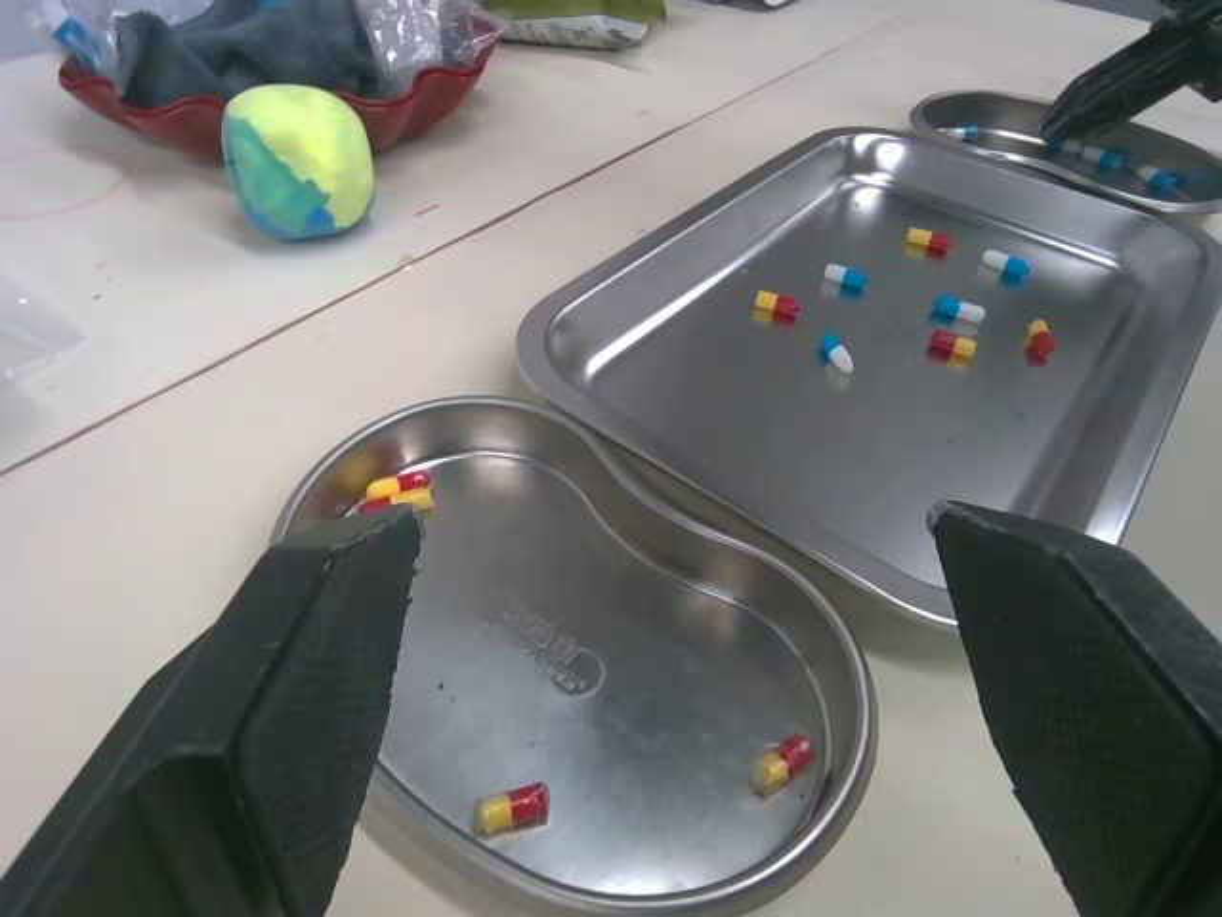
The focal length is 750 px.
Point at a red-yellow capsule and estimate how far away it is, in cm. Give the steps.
Location: (516, 810)
Endpoints: (475, 819), (549, 800)
Span in the image = √((549 - 475)² + (819 - 800)²) = 76 px
Real span ≈ 1.7 cm
Depth = focal length · real span / span in the image = 750 · 1.7 / 76 = 16.8 cm
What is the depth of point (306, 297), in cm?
32.5
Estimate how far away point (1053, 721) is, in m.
0.074
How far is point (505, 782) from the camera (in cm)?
18.3
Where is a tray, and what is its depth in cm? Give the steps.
Location: (608, 650)
Endpoints: (292, 495), (823, 852)
Span in the image = √((823 - 292)² + (852 - 495)²) = 640 px
Real span ≈ 16.9 cm
Depth = focal length · real span / span in the image = 750 · 16.9 / 640 = 19.8 cm
